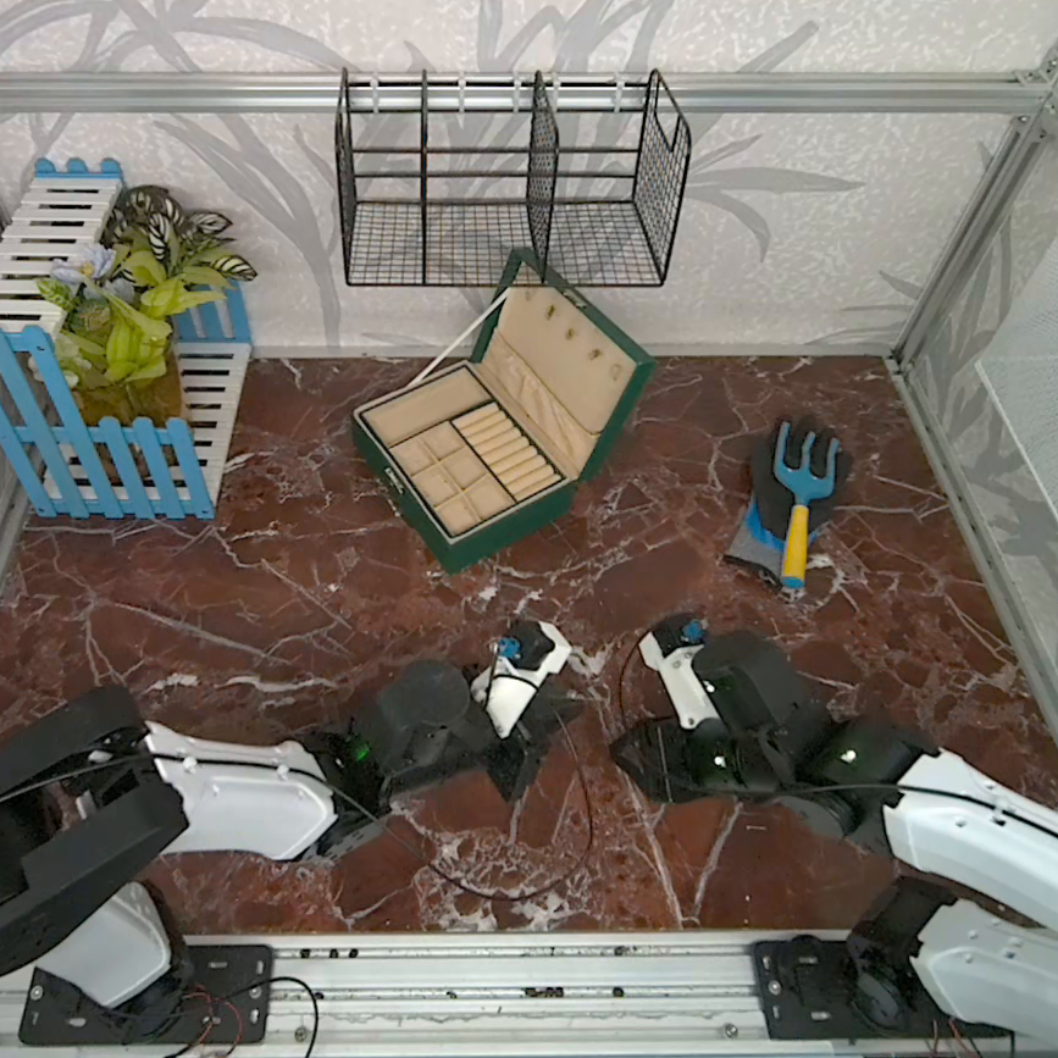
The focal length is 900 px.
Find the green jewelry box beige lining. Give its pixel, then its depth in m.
(475, 453), 1.052 m
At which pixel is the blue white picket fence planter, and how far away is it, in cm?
(5, 342), 86.4 cm
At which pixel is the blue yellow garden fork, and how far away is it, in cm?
(804, 481), 107.3 cm
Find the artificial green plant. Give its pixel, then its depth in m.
(115, 304), 0.899 m
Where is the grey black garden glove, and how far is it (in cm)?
(757, 549), 103.0 cm
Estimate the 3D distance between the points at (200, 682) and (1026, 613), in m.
0.929
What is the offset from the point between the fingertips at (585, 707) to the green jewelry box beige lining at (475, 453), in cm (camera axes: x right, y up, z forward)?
-8.8, 21.8, 25.5
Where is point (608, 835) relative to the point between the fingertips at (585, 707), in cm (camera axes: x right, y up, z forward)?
2.8, -13.2, 4.0
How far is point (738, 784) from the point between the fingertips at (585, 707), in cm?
14.7
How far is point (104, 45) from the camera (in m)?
0.943
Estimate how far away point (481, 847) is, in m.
0.826
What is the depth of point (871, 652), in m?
0.956
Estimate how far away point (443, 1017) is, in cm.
74.3
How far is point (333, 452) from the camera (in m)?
1.128
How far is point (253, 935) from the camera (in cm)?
79.0
